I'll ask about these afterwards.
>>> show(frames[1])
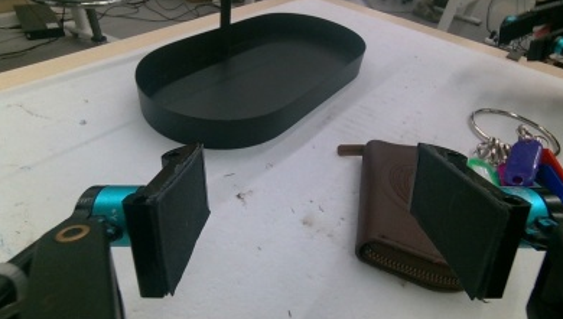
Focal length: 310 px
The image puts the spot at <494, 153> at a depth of 29 cm.
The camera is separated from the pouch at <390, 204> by 20 cm.
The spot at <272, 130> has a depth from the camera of 27 cm.
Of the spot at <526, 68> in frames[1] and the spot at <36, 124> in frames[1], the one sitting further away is the spot at <526, 68> in frames[1].
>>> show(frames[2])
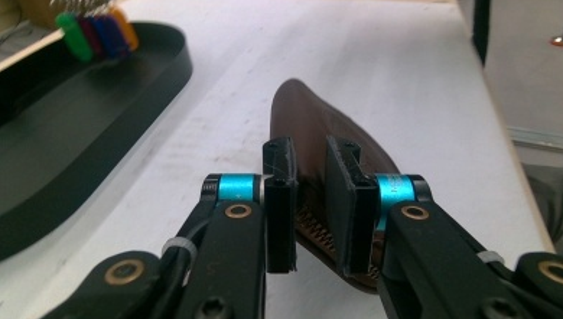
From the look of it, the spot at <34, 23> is 214 cm from the camera.
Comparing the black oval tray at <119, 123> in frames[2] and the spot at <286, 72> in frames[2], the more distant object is the spot at <286, 72> in frames[2].
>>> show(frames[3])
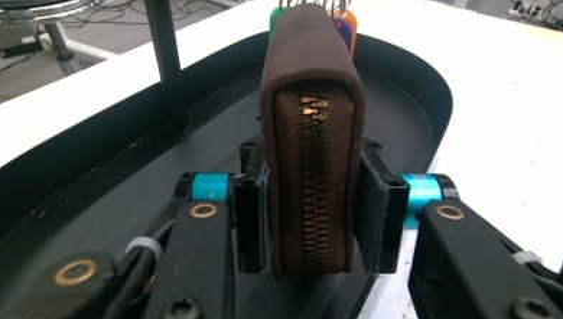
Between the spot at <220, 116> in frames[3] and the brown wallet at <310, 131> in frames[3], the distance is 15 cm.
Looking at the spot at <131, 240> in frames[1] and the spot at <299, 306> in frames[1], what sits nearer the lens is the spot at <131, 240> in frames[1].
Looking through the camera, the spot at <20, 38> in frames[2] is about 200 cm away.
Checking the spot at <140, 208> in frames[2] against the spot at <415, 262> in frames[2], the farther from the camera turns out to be the spot at <140, 208> in frames[2].
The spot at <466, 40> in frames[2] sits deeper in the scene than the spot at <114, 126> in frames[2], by 12 cm.
